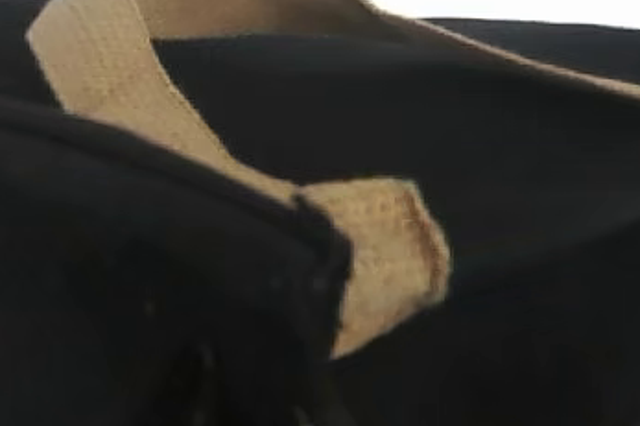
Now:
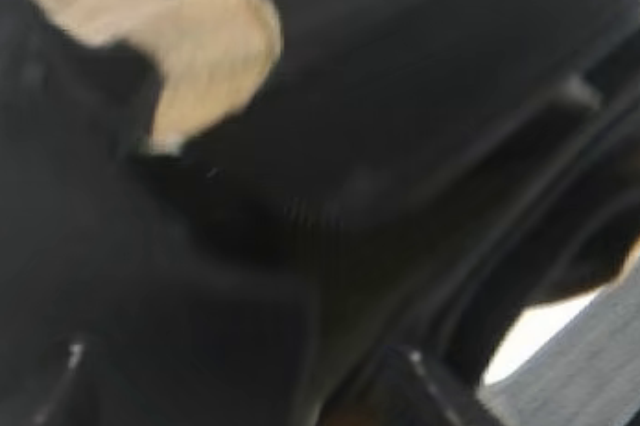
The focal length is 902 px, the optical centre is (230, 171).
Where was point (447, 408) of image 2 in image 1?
on the gripper
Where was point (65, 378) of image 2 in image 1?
on the gripper
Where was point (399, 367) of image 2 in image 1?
on the gripper
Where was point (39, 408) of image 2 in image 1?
on the gripper
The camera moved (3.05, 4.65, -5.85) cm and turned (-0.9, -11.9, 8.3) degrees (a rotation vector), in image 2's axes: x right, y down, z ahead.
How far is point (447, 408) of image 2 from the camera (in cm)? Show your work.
In image 1: it moves with the camera, so can't triangulate
Estimated depth ≈ 9.8 cm
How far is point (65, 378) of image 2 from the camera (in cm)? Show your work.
In image 1: it moves with the camera, so can't triangulate
Estimated depth ≈ 10.4 cm
